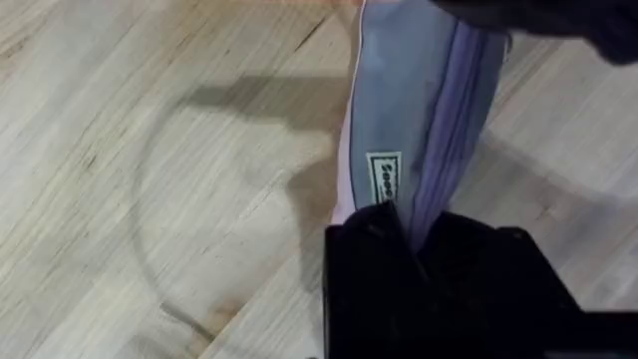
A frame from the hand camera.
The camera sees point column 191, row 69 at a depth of 24.7cm.
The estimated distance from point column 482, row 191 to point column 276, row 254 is 15.7cm.
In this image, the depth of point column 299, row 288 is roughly 26.5cm.
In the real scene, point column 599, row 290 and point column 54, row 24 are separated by 43.3cm, point to point.
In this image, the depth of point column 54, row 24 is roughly 24.1cm.
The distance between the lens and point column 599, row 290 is 27.5cm.
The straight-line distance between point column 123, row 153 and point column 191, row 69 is 7.5cm.
